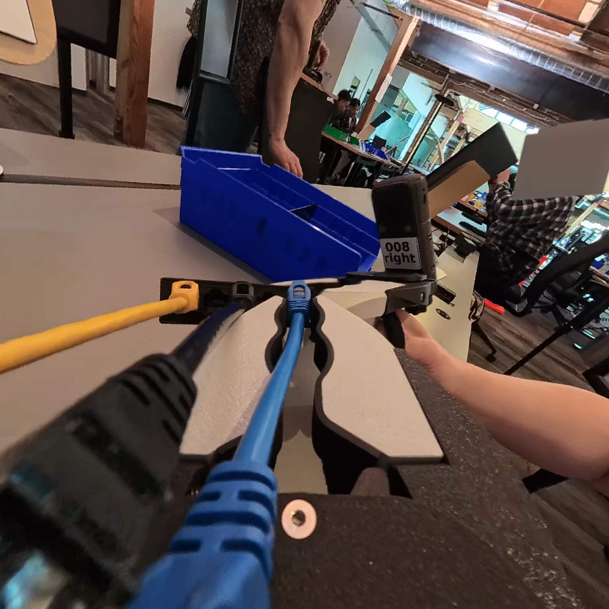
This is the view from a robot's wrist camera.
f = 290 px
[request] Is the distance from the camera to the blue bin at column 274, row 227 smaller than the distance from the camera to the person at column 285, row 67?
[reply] yes
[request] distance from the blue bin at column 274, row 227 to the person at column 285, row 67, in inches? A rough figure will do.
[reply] approx. 35 inches
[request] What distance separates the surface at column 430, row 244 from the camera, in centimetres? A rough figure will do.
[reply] approx. 26 centimetres
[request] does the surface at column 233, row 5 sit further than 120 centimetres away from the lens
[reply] no
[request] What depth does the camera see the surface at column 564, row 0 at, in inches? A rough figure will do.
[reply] approx. 160 inches
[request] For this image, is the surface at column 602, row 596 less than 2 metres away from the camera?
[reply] yes
